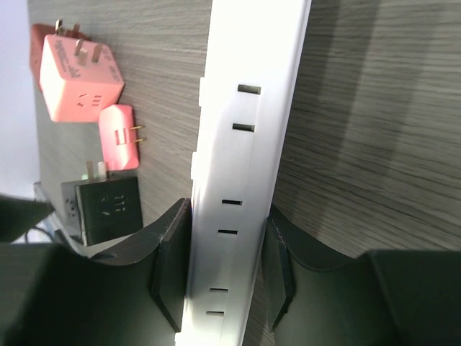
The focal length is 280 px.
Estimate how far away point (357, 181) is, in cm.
13.1
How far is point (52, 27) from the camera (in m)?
0.305
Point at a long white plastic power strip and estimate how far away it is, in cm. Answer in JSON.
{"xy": [256, 35], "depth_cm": 8.9}
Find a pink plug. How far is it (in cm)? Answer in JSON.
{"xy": [117, 129], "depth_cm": 27.6}
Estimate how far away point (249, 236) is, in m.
0.111
